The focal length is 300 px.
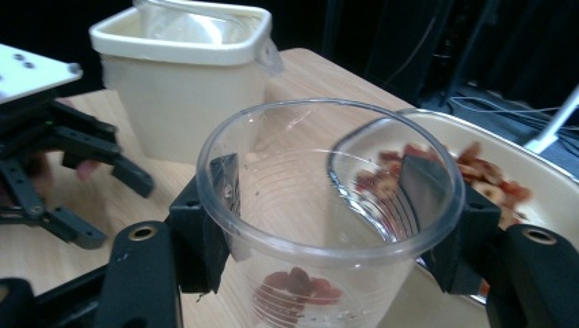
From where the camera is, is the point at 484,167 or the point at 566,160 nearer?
the point at 484,167

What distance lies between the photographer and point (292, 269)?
6.4 cm

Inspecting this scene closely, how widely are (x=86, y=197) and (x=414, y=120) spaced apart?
0.333 meters

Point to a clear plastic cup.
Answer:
[294, 205]

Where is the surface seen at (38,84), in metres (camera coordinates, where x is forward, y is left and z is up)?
(0.198, 0.168, 0.054)

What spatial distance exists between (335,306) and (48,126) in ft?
0.883

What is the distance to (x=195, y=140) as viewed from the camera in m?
0.338

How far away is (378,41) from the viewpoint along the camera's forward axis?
1456 millimetres

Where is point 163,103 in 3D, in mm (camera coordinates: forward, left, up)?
(309, 131, 63)

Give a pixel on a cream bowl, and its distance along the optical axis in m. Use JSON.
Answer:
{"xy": [545, 178], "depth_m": 0.197}

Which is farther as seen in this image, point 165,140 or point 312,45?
point 312,45

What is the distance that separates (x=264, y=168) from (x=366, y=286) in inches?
2.67

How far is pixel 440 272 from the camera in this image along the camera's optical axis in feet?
0.261

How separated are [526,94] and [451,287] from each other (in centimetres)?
223.6

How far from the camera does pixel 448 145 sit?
237 millimetres

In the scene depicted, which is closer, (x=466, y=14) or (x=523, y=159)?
(x=523, y=159)

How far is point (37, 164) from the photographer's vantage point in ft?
0.830

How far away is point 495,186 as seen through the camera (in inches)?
6.27

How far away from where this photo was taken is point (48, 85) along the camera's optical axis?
20.2 cm
